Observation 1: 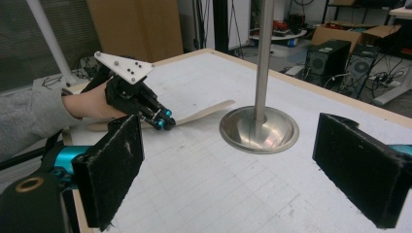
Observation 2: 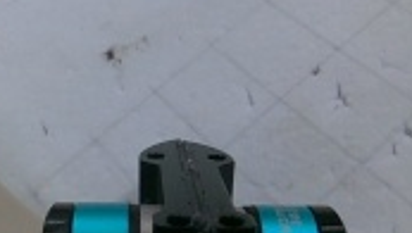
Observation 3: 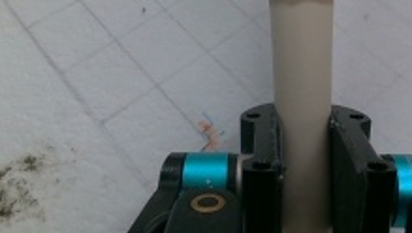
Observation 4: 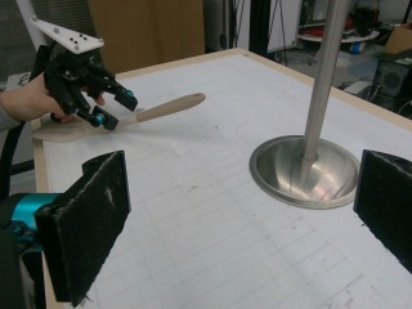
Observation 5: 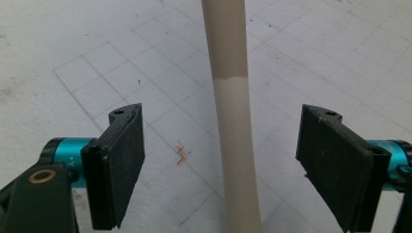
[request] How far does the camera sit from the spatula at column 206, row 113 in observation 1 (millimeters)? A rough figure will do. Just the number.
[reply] 422
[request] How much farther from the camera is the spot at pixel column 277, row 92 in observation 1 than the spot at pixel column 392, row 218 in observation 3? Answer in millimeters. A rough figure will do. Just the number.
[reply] 445
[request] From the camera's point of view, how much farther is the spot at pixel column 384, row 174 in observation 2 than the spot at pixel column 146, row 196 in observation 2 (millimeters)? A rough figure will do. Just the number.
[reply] 26
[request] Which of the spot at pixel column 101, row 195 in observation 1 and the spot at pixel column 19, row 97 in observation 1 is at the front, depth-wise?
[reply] spot at pixel column 101, row 195 in observation 1
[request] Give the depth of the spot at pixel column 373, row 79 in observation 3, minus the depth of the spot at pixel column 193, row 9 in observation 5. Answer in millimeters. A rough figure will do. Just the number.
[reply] -74
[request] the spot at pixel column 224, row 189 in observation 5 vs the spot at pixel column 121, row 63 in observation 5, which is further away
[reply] spot at pixel column 121, row 63 in observation 5
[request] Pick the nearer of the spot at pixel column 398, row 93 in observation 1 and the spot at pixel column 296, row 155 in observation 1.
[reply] spot at pixel column 296, row 155 in observation 1
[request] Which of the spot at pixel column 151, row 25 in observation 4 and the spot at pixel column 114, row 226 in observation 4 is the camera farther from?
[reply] spot at pixel column 151, row 25 in observation 4
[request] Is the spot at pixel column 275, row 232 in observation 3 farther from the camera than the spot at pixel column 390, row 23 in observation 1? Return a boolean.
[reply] false
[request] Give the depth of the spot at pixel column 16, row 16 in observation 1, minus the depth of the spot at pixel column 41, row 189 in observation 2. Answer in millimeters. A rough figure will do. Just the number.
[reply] 2007
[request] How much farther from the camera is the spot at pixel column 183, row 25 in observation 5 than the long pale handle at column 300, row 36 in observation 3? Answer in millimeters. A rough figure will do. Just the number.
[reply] 100
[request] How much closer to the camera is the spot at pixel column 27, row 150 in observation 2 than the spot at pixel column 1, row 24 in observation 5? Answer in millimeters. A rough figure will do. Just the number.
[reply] 49
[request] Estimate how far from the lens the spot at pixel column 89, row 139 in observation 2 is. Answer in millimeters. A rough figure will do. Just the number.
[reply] 127
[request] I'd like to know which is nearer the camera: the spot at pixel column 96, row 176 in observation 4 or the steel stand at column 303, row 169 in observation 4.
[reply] spot at pixel column 96, row 176 in observation 4
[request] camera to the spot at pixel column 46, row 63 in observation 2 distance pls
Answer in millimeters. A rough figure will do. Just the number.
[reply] 141
